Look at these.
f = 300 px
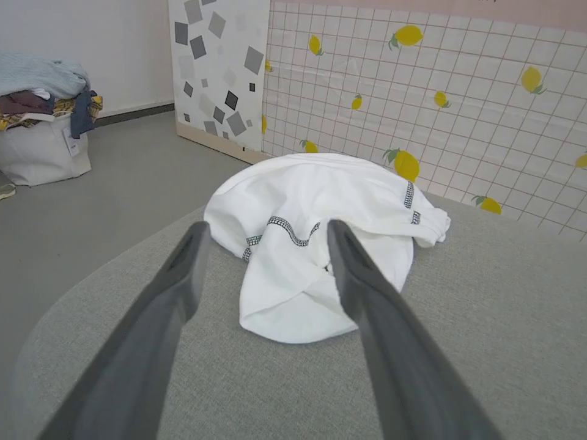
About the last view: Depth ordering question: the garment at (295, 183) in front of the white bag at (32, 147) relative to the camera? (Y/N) Y
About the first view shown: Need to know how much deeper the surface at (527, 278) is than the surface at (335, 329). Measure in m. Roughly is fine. Approx. 0.09 m
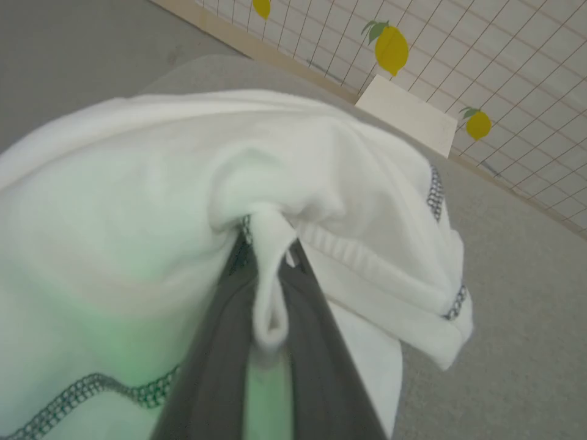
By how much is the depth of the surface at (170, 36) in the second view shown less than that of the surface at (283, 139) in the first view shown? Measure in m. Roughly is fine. 0.35 m
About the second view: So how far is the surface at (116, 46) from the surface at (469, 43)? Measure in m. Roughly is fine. Approx. 0.86 m
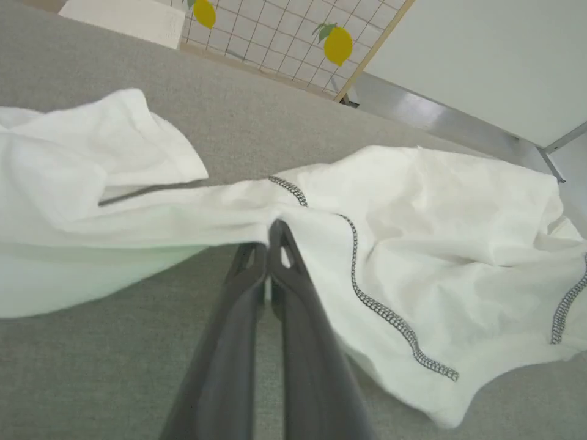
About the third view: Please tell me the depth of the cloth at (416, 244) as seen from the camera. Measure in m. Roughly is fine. Approx. 0.24 m
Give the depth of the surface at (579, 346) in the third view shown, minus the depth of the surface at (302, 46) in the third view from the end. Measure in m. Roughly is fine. -0.72 m
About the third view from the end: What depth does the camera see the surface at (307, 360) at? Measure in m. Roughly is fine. Approx. 0.23 m
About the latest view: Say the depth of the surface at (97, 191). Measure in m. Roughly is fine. Approx. 0.15 m
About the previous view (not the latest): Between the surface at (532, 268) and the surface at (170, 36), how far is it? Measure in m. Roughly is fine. Approx. 0.99 m
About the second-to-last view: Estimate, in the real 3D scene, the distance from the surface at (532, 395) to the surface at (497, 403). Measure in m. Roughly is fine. Approx. 0.03 m
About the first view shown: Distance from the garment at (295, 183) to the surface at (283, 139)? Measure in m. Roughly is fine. Approx. 0.91 m
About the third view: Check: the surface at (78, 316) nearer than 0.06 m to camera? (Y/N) N
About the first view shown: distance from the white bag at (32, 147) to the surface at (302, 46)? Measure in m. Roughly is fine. Approx. 1.02 m
